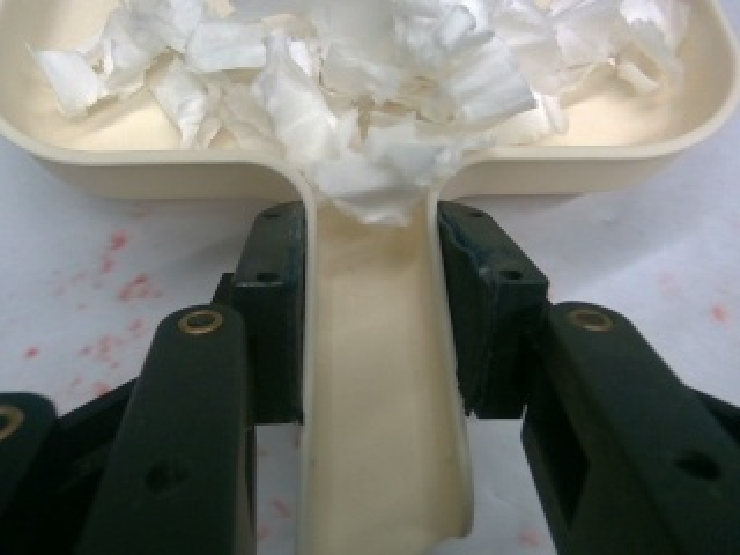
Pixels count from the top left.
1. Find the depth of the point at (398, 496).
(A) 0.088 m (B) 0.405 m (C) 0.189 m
A
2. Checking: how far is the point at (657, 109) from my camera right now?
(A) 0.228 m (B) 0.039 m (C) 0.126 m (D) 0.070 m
C
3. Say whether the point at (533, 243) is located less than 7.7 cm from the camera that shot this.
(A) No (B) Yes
A
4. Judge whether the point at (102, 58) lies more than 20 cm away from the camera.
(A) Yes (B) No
B
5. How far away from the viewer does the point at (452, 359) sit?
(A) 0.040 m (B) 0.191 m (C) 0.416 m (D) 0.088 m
D
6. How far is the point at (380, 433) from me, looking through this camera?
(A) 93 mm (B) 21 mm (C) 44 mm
A
